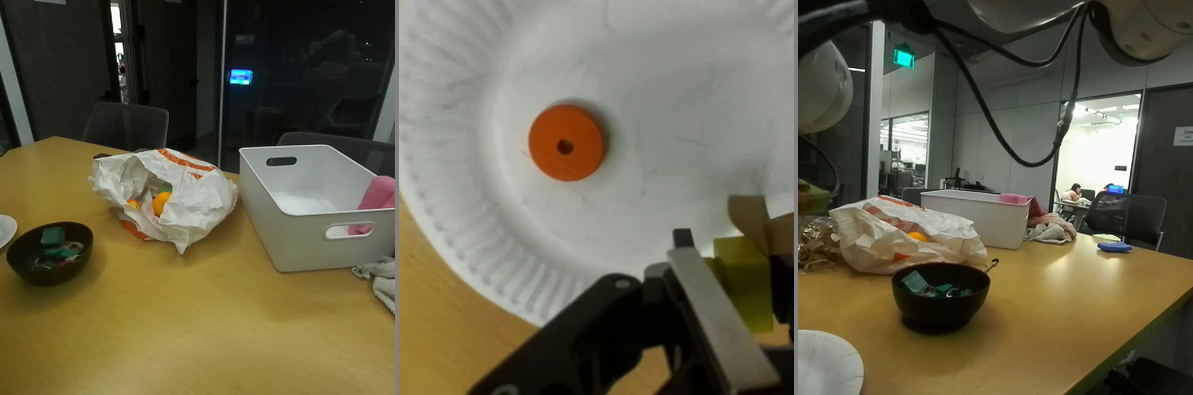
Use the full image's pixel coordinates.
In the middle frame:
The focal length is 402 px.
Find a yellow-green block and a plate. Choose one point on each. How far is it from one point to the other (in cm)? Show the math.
Yellow-green block: pixel (753, 274), depth: about 13.1 cm
Plate: pixel (684, 110), depth: about 19.9 cm
Gap across the image: about 7.1 cm
Depth gap = 19.9 - 13.1 = 6.8 cm
Straight-line distance = sqrt(gap across the image^2 + depth gap^2) = sqrt(7.1^2 + 6.8^2) = 9.8 cm
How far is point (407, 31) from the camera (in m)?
0.171
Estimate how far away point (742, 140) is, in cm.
20.4
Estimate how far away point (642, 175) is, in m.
0.210
